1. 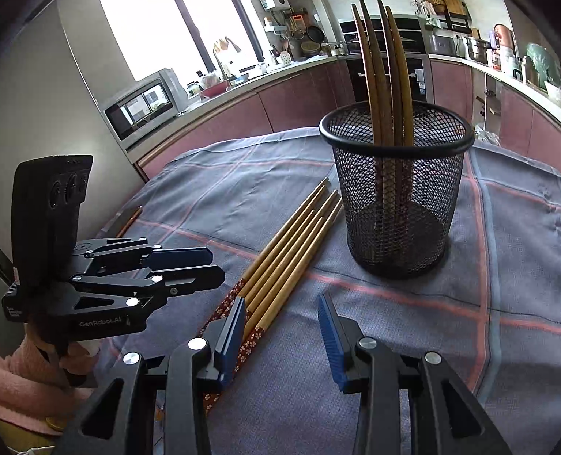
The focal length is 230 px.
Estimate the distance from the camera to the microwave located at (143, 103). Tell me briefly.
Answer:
It's 721 millimeters away.
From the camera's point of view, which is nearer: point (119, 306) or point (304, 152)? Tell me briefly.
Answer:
Should be point (119, 306).
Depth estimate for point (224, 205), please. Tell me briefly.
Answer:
It's roughly 275 millimeters from the lens.
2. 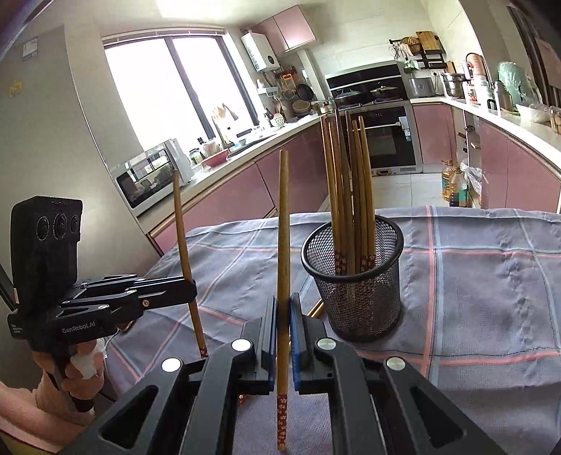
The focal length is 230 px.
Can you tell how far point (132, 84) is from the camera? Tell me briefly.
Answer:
Around 1170 millimeters.
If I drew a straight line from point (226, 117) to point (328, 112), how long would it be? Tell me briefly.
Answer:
I get 1346 millimeters.
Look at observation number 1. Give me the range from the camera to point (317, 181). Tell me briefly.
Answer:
250 millimeters, roughly.
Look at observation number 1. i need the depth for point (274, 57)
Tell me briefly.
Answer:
1825 millimeters, roughly.
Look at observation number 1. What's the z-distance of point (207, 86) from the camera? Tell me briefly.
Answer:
It's roughly 1300 millimeters from the lens.
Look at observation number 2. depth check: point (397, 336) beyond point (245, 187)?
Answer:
no
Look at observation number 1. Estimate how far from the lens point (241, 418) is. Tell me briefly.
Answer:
Close to 99 millimeters.
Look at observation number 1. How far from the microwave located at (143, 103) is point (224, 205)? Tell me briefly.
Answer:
Close to 850 millimeters.
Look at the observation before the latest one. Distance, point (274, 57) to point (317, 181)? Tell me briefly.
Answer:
Looks like 2322 millimeters.
